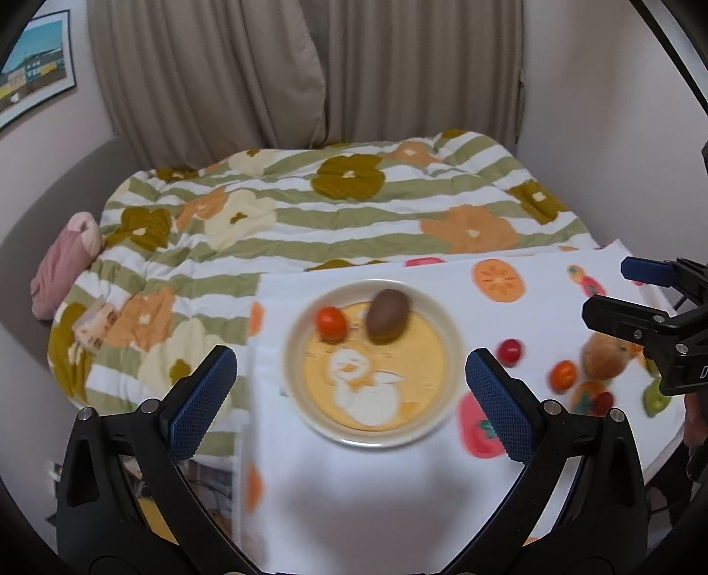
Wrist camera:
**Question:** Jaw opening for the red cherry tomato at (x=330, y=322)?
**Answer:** Around 3.4 cm.

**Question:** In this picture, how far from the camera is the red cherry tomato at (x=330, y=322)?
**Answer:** Around 29.3 cm.

